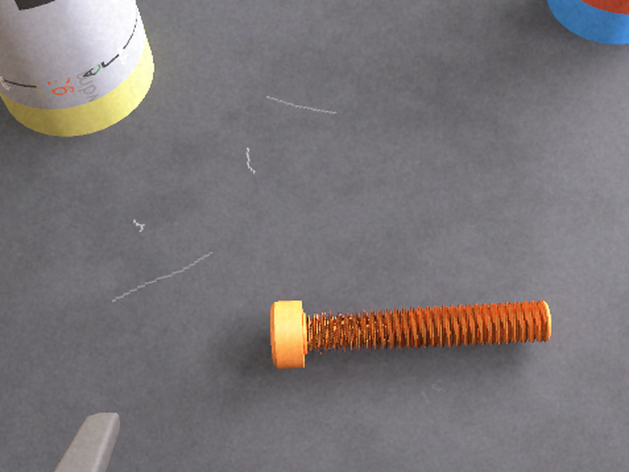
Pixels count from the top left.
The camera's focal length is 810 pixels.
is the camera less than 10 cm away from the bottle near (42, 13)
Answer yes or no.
No.
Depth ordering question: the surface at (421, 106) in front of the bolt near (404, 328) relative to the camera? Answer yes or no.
No.
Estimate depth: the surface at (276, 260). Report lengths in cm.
24.8
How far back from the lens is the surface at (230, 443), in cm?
22.2
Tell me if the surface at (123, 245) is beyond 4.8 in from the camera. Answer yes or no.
Yes.
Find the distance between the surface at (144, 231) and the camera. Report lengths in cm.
25.4
